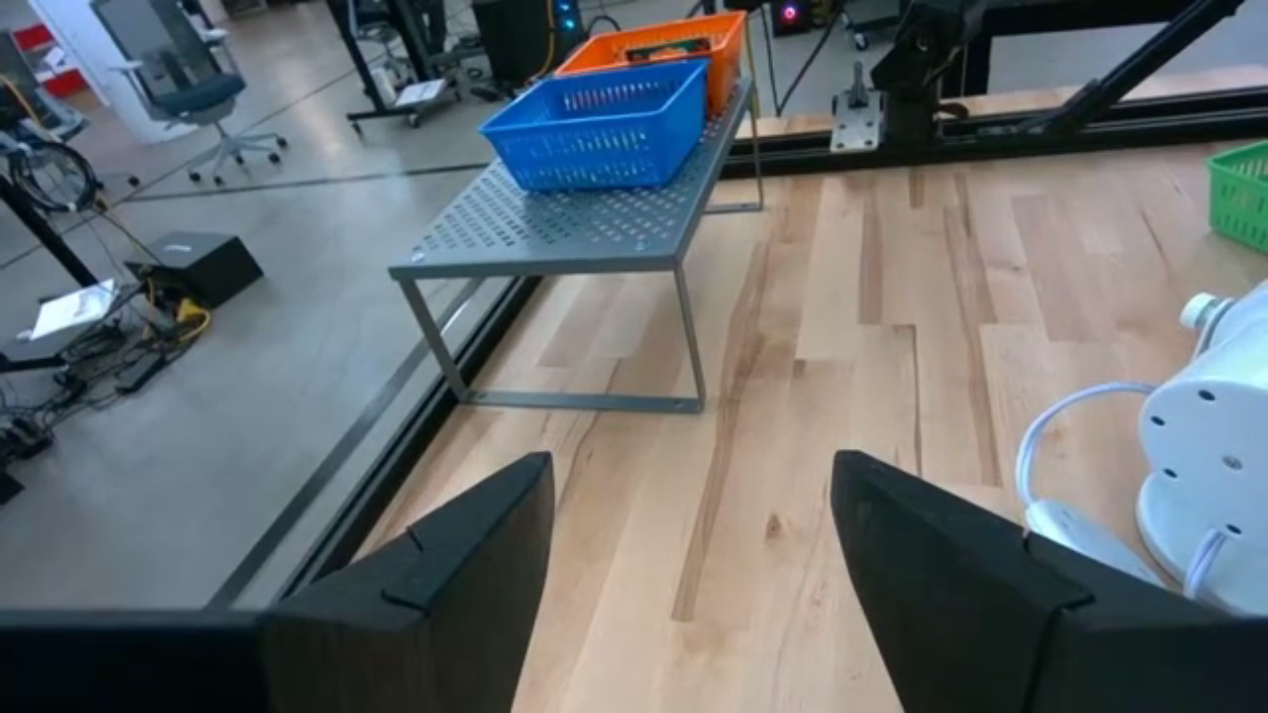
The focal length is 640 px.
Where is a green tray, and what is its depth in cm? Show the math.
Position in the image: (1231, 201)
Edge pixels: (1238, 149), (1238, 240)
Span in pixels = 240 - 149 = 91 px
Physical span ≈ 7.0 cm
Depth = focal length * physical span / span in pixels = 640 * 7.0 / 91 = 49.2 cm
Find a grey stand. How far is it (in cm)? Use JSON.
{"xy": [508, 234], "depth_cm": 45.5}
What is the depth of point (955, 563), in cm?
7.3
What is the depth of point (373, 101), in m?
4.268
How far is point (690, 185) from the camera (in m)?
0.449
